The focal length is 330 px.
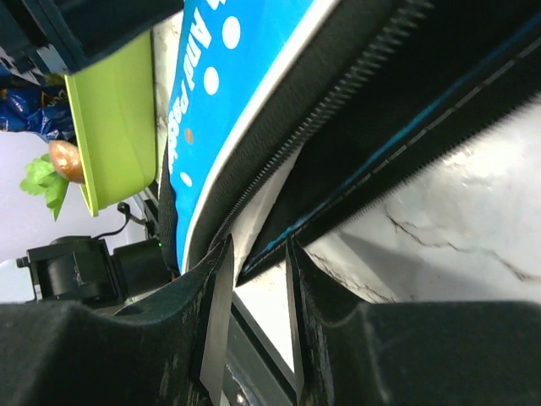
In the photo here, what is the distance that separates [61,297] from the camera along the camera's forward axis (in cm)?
31.8

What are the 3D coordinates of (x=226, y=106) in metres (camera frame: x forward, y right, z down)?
(0.136, -0.019, -0.040)

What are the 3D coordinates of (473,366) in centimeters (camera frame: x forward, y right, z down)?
(3.0, 1.8, 1.5)

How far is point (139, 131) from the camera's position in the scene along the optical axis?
1.144ft

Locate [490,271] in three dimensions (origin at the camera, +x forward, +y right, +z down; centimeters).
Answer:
(10.4, 6.9, 2.1)

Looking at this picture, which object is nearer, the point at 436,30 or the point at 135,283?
the point at 436,30

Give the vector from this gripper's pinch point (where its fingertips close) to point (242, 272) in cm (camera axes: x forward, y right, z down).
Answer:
(9.3, -1.6, 3.0)

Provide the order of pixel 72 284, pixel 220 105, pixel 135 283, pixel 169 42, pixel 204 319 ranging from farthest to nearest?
1. pixel 135 283
2. pixel 72 284
3. pixel 169 42
4. pixel 220 105
5. pixel 204 319

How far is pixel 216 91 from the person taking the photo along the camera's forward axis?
142 mm

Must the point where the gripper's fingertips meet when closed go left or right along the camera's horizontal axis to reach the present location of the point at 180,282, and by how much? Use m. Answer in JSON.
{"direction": "left", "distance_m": 0.021}

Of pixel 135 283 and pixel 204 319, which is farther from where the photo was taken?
pixel 135 283

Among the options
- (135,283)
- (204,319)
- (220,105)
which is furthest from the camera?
(135,283)

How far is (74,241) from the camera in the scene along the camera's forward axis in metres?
0.35

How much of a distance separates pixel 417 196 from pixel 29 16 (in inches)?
6.72

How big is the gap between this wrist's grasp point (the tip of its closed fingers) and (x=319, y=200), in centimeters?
3.8

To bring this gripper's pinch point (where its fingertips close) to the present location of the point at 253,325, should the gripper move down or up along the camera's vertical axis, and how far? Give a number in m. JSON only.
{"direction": "down", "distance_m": 0.077}

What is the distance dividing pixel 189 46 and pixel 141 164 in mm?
246

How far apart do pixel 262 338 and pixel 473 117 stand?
21.6 centimetres

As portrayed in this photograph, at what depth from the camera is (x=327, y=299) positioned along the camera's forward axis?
83 mm

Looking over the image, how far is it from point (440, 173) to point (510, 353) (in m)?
0.09

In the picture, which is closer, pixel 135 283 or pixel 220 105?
pixel 220 105

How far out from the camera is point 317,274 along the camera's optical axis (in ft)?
0.34

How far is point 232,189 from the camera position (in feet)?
0.44

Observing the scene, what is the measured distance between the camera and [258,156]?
0.377ft

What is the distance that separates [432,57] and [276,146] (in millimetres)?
55

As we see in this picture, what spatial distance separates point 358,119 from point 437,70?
34 mm

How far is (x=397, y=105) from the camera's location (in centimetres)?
11.5
